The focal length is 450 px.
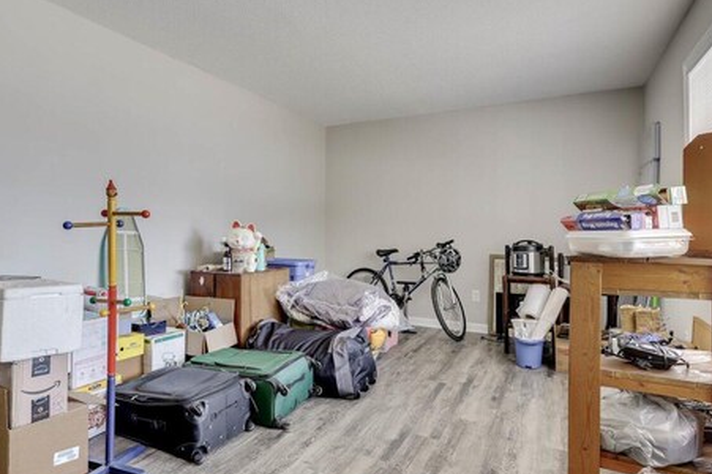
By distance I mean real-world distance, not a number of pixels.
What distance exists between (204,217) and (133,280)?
3.03ft

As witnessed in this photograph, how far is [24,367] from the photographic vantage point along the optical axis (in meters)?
1.68

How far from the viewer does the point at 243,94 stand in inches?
170

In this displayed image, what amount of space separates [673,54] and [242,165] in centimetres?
348

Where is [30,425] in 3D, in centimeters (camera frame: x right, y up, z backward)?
(-131, -76, -167)

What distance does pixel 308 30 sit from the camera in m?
3.09

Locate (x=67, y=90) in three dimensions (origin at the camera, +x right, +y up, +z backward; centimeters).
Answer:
(-183, 92, -271)

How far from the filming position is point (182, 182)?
3.58m

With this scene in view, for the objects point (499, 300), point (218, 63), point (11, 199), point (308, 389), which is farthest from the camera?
point (499, 300)

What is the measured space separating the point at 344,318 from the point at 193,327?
1172 mm

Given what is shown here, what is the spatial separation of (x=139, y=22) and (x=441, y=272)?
3721 millimetres

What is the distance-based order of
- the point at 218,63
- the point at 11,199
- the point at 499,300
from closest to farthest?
the point at 11,199
the point at 218,63
the point at 499,300

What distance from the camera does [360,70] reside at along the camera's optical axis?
3884mm

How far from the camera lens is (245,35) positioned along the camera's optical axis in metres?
3.13

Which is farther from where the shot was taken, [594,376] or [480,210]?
[480,210]

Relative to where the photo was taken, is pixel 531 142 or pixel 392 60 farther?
pixel 531 142

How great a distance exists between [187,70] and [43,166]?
4.99 ft

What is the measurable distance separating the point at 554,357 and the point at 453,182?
220cm

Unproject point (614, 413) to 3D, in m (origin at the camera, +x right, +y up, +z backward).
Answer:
(0.89, -0.62, -1.64)

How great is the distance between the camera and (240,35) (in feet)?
10.3

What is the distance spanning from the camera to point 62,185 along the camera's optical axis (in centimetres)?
266

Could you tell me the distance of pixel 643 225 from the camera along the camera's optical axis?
1.46m

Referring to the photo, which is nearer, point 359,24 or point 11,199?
point 11,199
